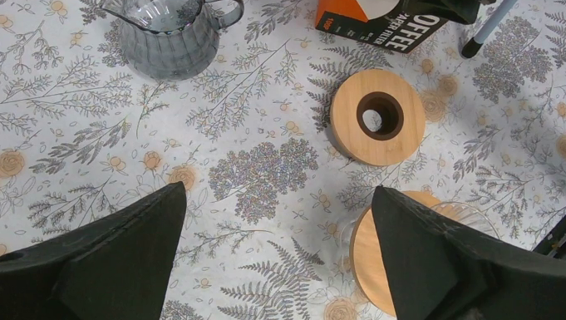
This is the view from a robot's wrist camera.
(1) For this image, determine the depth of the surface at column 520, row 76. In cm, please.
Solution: 50.9 centimetres
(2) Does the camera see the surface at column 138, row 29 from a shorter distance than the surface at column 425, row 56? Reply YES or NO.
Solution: YES
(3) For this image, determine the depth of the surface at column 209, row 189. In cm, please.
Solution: 40.7 centimetres
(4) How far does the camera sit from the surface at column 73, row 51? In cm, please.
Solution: 39.9 centimetres
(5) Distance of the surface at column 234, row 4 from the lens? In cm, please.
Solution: 44.3 centimetres
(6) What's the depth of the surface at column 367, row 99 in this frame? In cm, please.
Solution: 43.1 centimetres
